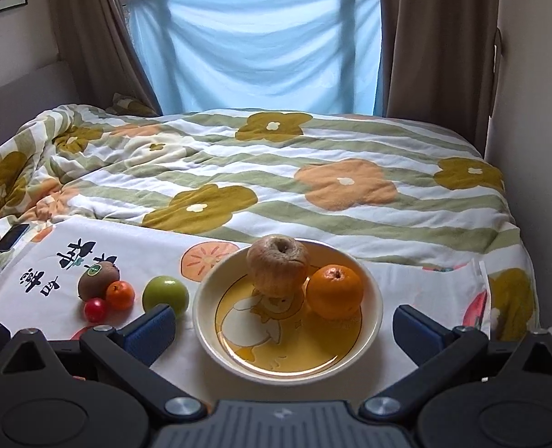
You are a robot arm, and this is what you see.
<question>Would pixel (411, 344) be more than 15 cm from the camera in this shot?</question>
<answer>no</answer>
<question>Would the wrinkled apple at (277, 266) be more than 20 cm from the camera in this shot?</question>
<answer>yes</answer>
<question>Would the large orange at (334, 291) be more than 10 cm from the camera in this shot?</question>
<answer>yes</answer>
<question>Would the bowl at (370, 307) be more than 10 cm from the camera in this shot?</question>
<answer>yes</answer>
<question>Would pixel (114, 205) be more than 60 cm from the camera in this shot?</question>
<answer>yes</answer>
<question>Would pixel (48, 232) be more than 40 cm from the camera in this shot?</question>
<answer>yes</answer>
